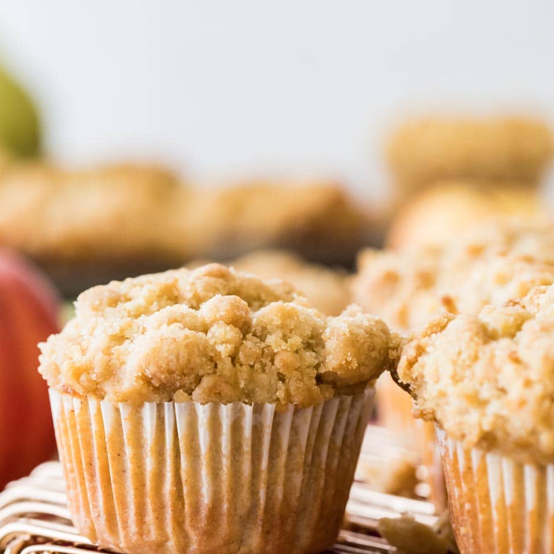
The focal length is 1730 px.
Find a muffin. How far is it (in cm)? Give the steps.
Position in the image: (211, 414)
Endpoints: (52, 408), (366, 420)
Size in pixels = √((366 - 52)² + (420 - 408)²) = 314 px
Physical size ≈ 6.7 cm
Distance = focal length × physical size / size in pixels = 1730 × 6.7 / 314 = 36.9 cm
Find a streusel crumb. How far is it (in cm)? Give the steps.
Position in the image: (211, 344)
Endpoints: (43, 344), (394, 347)
Size in pixels = √((394 - 43)² + (347 - 344)²) = 351 px
Physical size ≈ 7.4 cm
Distance = focal length × physical size / size in pixels = 1730 × 7.4 / 351 = 36.5 cm
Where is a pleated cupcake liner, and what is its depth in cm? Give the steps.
Position in the image: (209, 475)
Endpoints: (65, 472), (352, 475)
Size in pixels = √((352 - 65)² + (475 - 472)²) = 287 px
Physical size ≈ 6.1 cm
Distance = focal length × physical size / size in pixels = 1730 × 6.1 / 287 = 36.8 cm
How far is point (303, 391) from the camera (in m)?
0.357
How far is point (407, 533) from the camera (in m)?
0.375
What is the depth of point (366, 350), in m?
0.361
